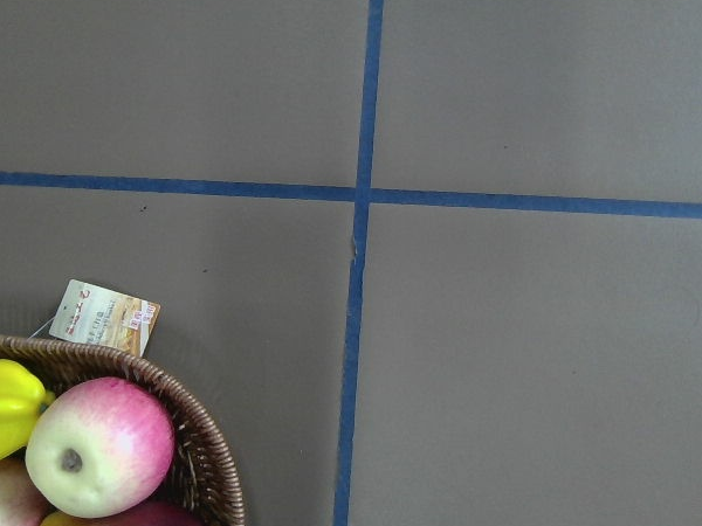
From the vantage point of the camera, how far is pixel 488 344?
1.205 ft

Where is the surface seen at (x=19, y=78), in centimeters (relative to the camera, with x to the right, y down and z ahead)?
(-25.1, -13.9, 40.9)

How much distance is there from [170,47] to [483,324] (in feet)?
0.99

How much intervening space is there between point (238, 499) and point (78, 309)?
0.18 m

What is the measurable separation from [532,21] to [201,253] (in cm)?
28.3

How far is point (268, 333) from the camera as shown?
383 mm

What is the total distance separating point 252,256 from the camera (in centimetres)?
38.6

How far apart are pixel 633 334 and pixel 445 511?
6.82 inches

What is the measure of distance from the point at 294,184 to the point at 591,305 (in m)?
0.22

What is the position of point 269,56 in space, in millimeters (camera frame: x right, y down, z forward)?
(-59, -149, 390)

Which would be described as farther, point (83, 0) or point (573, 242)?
point (83, 0)

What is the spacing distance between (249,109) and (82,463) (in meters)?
0.25

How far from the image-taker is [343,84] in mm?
384

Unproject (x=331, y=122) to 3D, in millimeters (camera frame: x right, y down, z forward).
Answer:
(-14, -100, 384)

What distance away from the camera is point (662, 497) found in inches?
13.88

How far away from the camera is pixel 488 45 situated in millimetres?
374

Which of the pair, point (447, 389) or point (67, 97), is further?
point (67, 97)

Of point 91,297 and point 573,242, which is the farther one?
point 91,297

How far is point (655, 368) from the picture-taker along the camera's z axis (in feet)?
1.17

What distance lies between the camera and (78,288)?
39.3cm

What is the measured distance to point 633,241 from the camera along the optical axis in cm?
36.0
